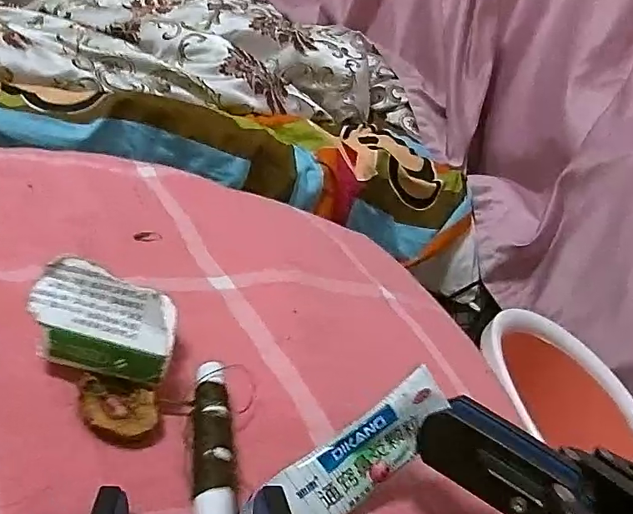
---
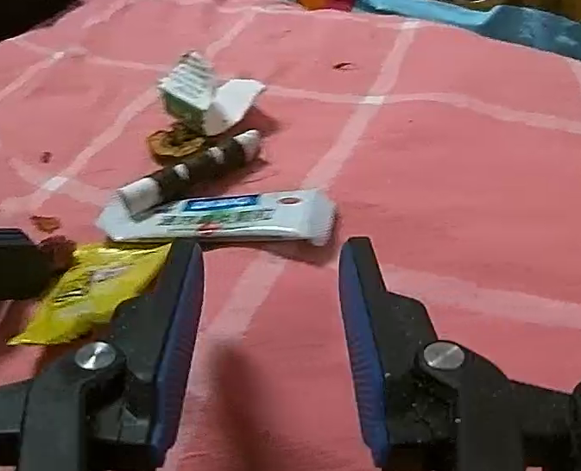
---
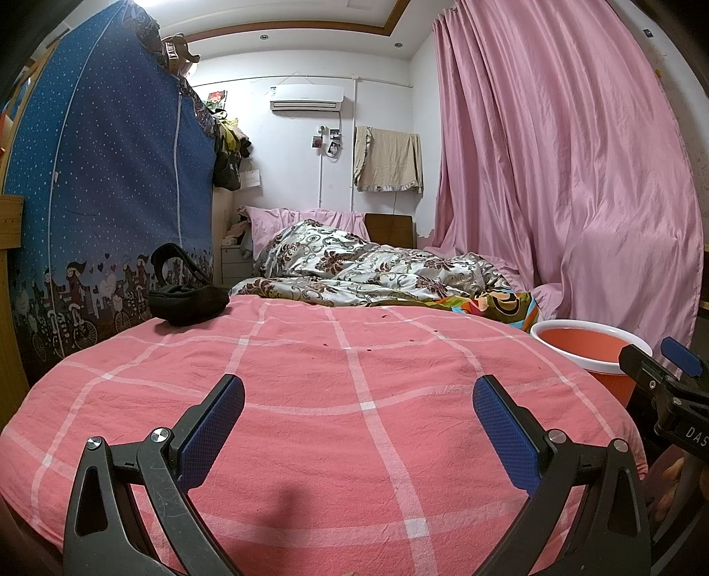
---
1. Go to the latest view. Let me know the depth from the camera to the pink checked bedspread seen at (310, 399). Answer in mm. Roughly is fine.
From where the picture was taken, the pink checked bedspread seen at (310, 399) is about 187 mm away.
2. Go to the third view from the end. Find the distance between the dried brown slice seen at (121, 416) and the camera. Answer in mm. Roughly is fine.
The camera's distance to the dried brown slice seen at (121, 416) comes out to 127 mm.
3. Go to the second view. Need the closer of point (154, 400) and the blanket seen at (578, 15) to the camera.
Of point (154, 400) and the blanket seen at (578, 15), the one in front from the camera's view is point (154, 400).
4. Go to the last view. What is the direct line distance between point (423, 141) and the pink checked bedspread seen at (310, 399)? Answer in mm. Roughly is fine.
The actual distance between point (423, 141) and the pink checked bedspread seen at (310, 399) is close to 3027 mm.
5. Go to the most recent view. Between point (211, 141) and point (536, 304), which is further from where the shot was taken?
Between point (536, 304) and point (211, 141), the greater distance from the camera belongs to point (211, 141).
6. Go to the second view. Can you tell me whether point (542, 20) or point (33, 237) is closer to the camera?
Between point (542, 20) and point (33, 237), the one that comes first in depth is point (33, 237).
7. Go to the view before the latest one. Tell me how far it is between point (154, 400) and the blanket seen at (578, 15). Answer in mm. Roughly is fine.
As the crow flies, point (154, 400) to the blanket seen at (578, 15) is 615 mm.
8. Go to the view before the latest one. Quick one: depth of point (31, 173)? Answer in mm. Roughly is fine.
The image puts point (31, 173) at a depth of 208 mm.
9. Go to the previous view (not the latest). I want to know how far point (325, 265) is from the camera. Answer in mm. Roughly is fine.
The depth at point (325, 265) is 158 mm.
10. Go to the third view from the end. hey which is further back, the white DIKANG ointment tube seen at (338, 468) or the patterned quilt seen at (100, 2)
Out of the white DIKANG ointment tube seen at (338, 468) and the patterned quilt seen at (100, 2), the one further from the camera is the patterned quilt.
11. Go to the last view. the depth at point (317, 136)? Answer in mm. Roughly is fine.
From the lens, point (317, 136) is about 2545 mm away.
